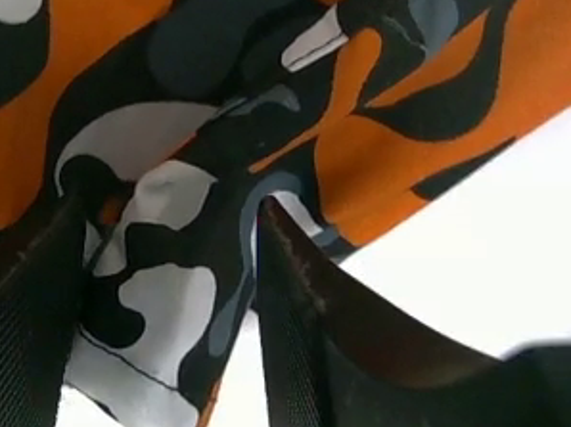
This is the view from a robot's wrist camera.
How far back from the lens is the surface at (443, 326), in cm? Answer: 28.0 centimetres
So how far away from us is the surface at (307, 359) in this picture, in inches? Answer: 3.0 inches
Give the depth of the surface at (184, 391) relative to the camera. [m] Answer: 0.146 metres
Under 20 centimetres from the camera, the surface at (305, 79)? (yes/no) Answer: yes
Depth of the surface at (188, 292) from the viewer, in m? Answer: 0.141 metres
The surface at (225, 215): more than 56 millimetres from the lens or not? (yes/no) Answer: yes
